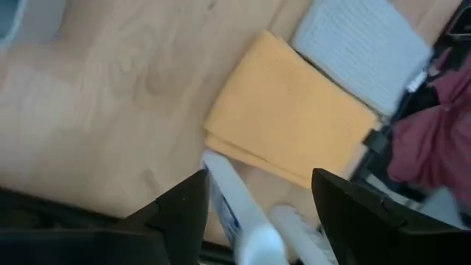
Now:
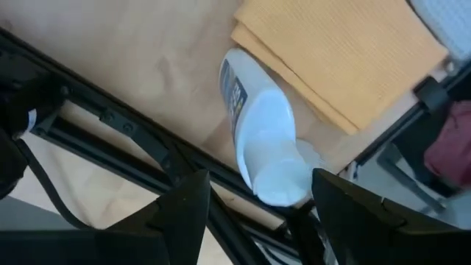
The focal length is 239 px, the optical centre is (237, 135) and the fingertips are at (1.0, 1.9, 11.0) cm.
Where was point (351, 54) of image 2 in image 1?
[310, 132]
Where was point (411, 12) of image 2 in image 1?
[346, 95]
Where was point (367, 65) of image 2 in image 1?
[322, 137]
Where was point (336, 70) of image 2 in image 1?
[298, 147]
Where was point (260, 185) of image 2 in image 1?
out of view
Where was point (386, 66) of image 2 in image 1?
[337, 134]
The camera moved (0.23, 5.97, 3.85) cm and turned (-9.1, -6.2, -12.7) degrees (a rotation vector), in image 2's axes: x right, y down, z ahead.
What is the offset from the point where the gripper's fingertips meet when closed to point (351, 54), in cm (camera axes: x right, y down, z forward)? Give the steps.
In image 1: (310, 132)
Lens distortion: small
Corrected for the turn = (310, 132) rotated by (9.1, 6.2, 12.7) degrees = (343, 113)
Shift in y = 113 - 54 = 59 px
Pixels from centre = 113 - 135 = -22 px
Depth = (focal length · move down - pixels from centre · move ahead) / shift = (239 · 5.97 - (-22) · 3.85) / 59 = (1426.83 - (-84.7)) / 59 = 1511.53 / 59 = 25.6 cm
Right of the camera ≈ 12.3 cm
Down from the camera ≈ -8.8 cm
Offset = (right, down, depth) - fingertips = (12.3, -8.8, 25.6) - (1.0, 1.9, 11.0) = (11.3, -10.7, 14.6) cm
If I closed now, would that point be between the fingertips? no
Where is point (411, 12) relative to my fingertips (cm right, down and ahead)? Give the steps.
In image 1: (346, 95)
Lens distortion: small
Corrected for the turn = (346, 95) rotated by (9.1, 6.2, 12.7) degrees = (395, 82)
Shift in y = 82 - 12 = 70 px
Pixels from centre = 82 - 135 = -53 px
Depth = (focal length · move down - pixels from centre · move ahead) / shift = (239 · 5.97 - (-53) · 3.85) / 70 = (1426.83 - (-204.05)) / 70 = 1630.88 / 70 = 23.3 cm
Right of the camera ≈ 17.2 cm
Down from the camera ≈ -12.2 cm
Offset = (right, down, depth) - fingertips = (17.2, -12.2, 23.3) - (1.0, 1.9, 11.0) = (16.2, -14.1, 12.3) cm
If I closed now, would that point be between the fingertips? no
